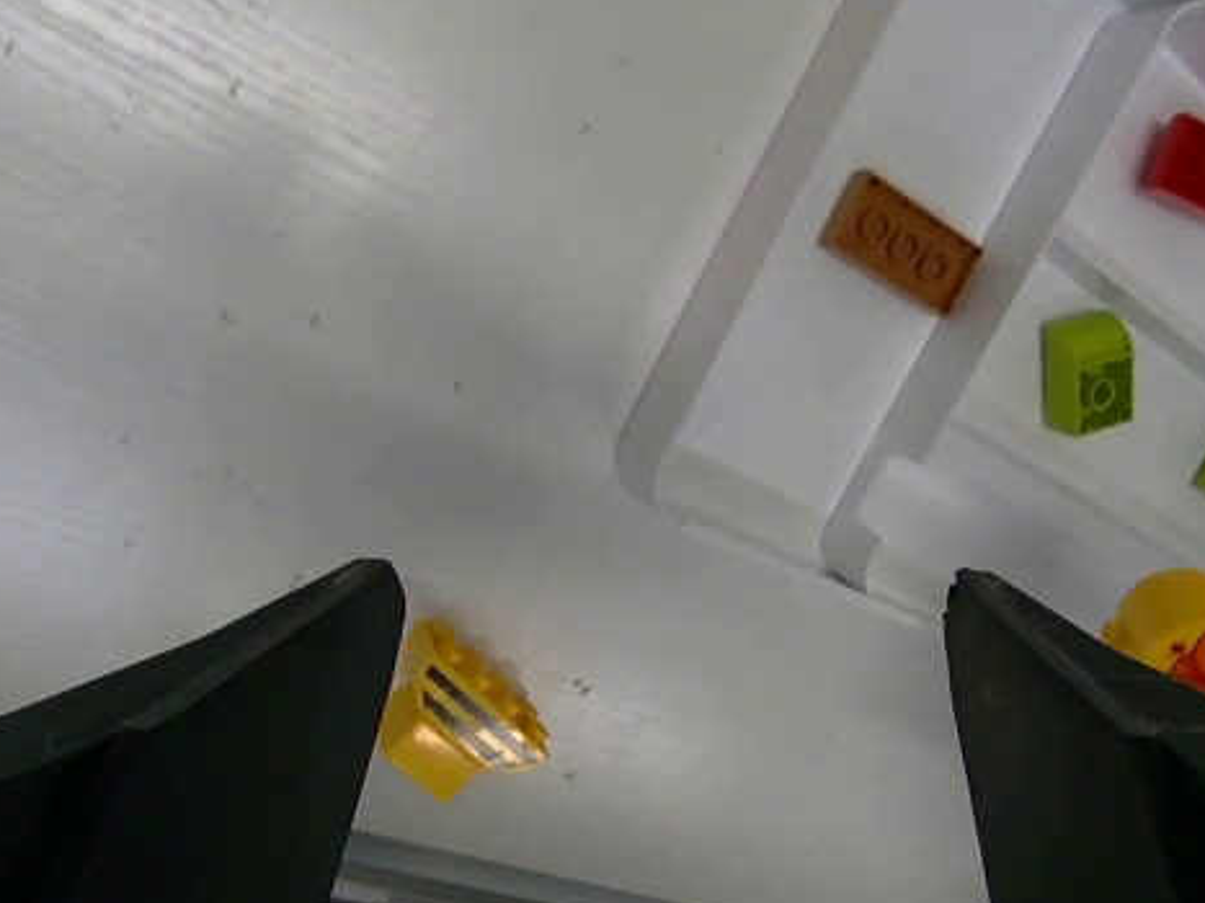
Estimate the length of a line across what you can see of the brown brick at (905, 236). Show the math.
True size ~ 3.2 cm
Endpoints: (882, 278), (922, 206)
Size in pixels = sqrt((922 - 882)**2 + (278 - 206)**2) = 82 px
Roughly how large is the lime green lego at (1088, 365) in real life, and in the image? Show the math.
True size ~ 5.2 cm
Endpoints: (1088, 313), (1088, 432)
Size in pixels = 432 - 313 = 119 px
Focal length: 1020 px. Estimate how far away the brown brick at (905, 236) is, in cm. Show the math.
Depth = focal length * true size / size in pixels = 1020 * 3.2 / 82 = 39.8 cm
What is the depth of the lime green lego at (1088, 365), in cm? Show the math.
Depth = focal length * true size / size in pixels = 1020 * 5.2 / 119 = 44.6 cm
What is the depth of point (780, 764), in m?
0.46
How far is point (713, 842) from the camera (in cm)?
45.5
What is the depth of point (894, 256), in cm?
39.1
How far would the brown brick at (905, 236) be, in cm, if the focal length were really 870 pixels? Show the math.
Depth = focal length * true size / size in pixels = 870 * 3.2 / 82 = 34.0 cm
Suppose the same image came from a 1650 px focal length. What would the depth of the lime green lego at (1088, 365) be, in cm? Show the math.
Depth = focal length * true size / size in pixels = 1650 * 5.2 / 119 = 72.1 cm
